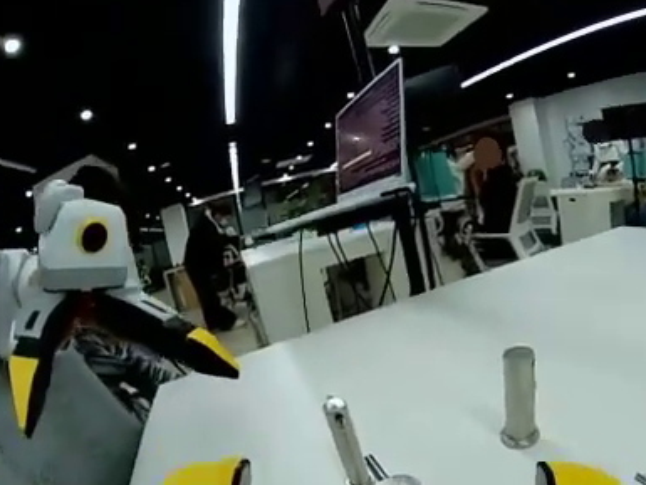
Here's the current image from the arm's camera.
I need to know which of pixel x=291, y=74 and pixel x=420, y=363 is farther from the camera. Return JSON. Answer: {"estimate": "pixel x=291, y=74"}
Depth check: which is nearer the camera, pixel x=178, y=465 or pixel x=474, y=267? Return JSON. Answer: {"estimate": "pixel x=178, y=465"}
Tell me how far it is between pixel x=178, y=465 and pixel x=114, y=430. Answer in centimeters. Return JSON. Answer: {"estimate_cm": 12}
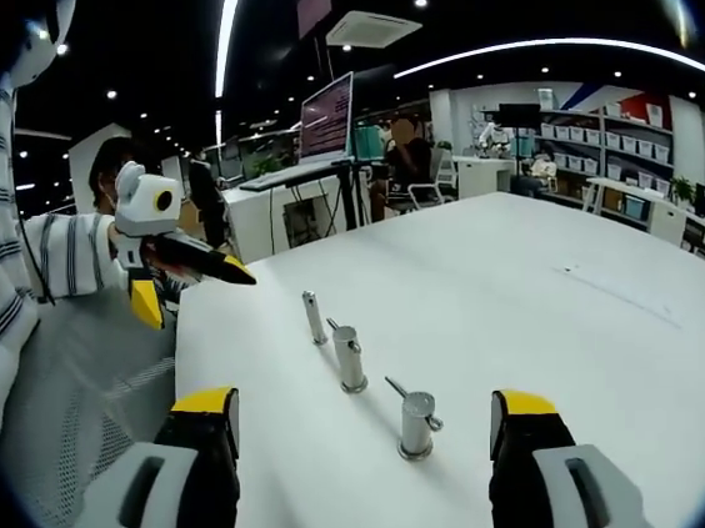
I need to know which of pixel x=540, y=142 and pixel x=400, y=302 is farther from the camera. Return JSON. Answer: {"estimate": "pixel x=540, y=142"}
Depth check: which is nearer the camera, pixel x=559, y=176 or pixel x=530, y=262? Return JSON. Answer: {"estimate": "pixel x=530, y=262"}
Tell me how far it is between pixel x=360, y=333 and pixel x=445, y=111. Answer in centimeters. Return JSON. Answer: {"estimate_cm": 608}
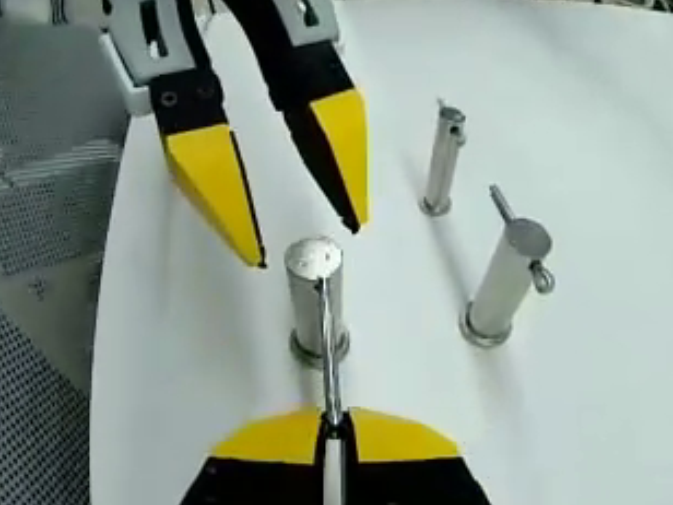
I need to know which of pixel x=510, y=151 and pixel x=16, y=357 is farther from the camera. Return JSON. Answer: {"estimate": "pixel x=510, y=151"}
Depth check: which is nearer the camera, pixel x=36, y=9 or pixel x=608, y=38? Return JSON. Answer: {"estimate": "pixel x=36, y=9"}
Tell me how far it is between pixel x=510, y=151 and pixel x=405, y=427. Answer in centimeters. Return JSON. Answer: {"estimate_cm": 24}
